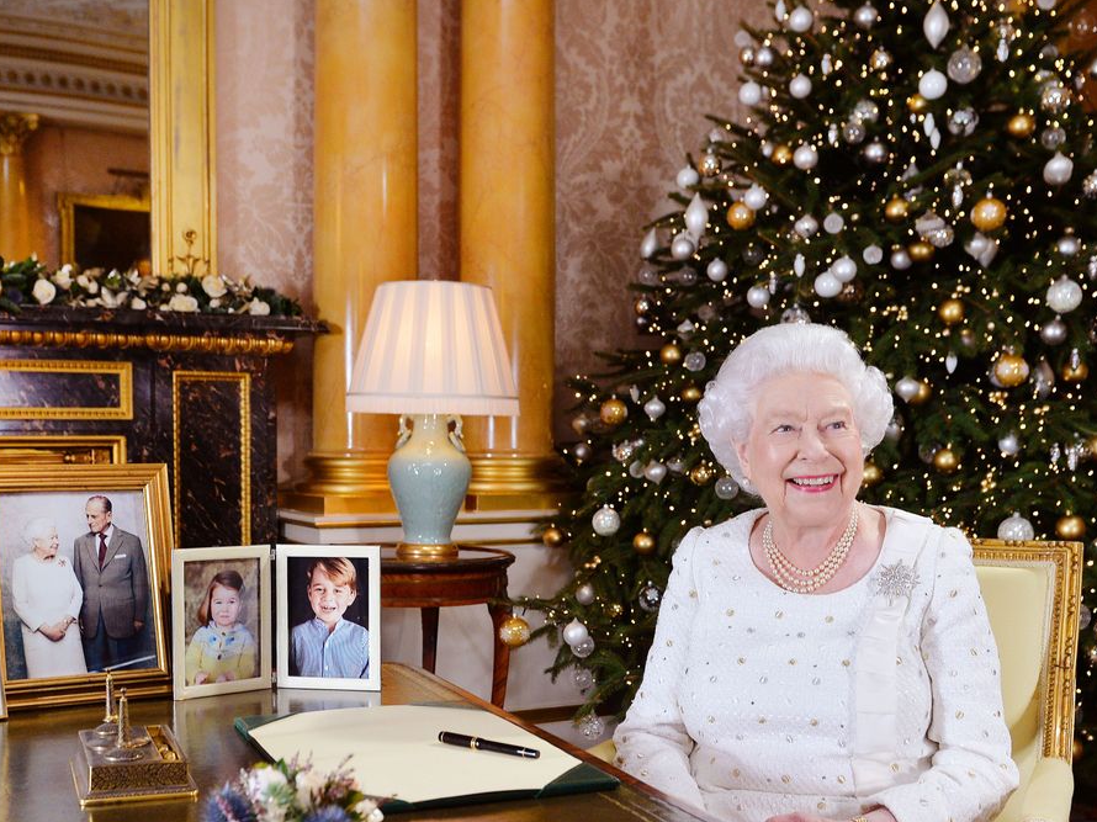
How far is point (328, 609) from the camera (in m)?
1.781
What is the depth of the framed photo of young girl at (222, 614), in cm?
175.0
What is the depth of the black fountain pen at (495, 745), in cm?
144.5
